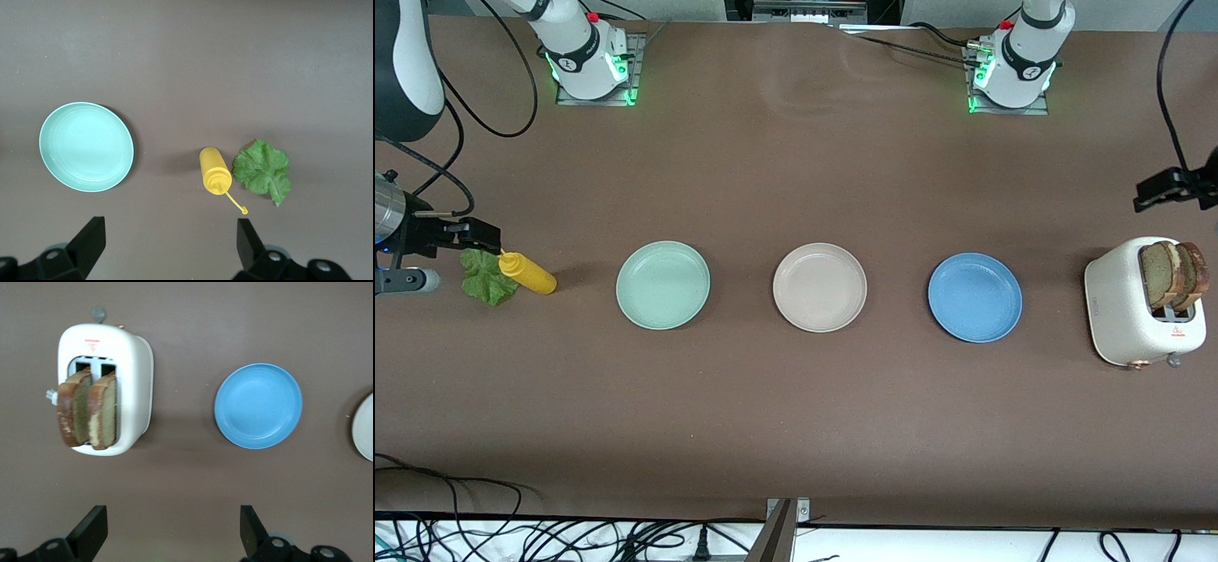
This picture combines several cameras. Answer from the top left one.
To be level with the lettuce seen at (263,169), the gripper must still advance 33.7 cm.
